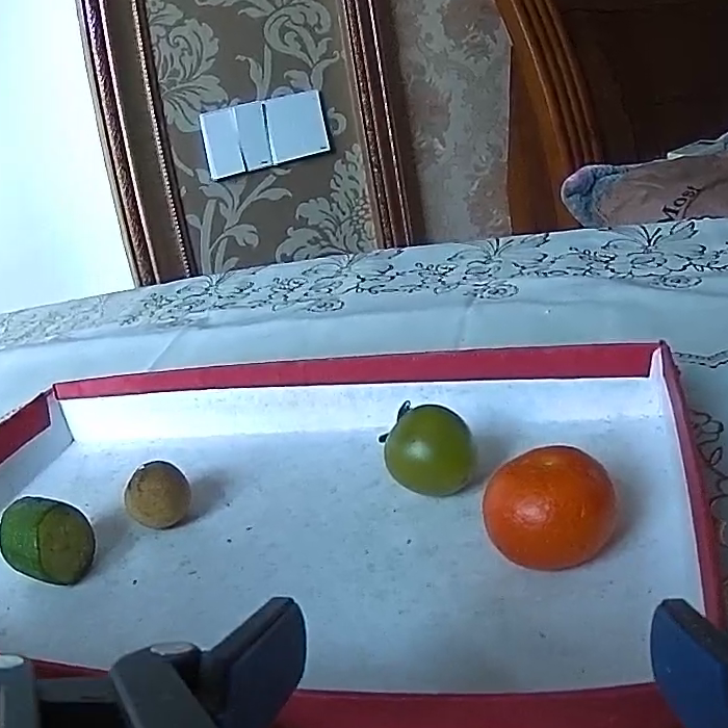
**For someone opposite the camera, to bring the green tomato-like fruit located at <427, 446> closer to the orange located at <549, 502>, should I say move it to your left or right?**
left

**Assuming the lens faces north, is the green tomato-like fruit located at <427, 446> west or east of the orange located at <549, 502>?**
west

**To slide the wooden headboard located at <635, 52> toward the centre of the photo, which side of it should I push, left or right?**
right

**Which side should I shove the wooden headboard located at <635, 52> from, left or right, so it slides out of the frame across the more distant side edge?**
right

